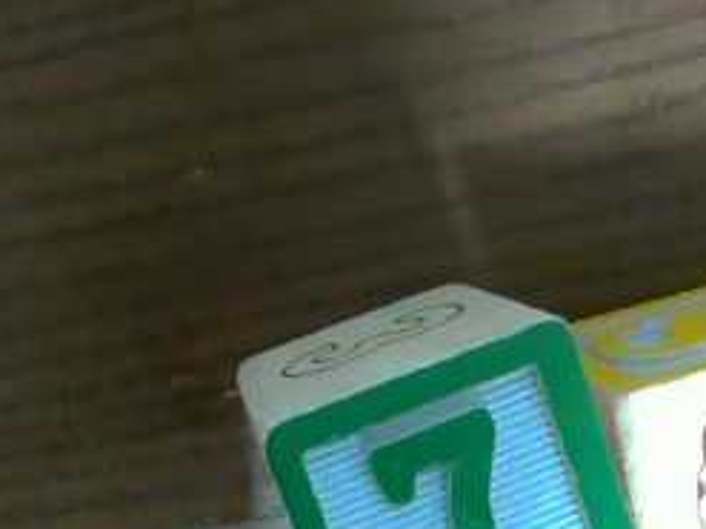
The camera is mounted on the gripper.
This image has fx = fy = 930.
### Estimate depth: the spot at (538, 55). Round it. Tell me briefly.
Around 11 cm.

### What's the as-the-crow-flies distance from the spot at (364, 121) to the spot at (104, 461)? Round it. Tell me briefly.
Straight line: 5 cm.

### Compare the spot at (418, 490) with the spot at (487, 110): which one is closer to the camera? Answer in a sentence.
The spot at (418, 490) is closer.

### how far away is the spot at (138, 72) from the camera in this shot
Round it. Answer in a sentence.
That's 11 cm.

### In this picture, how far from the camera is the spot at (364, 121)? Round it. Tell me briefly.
Estimated at 11 cm.

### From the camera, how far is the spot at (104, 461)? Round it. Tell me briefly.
About 11 cm from the camera.

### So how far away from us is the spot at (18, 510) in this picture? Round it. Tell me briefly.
About 11 cm from the camera.

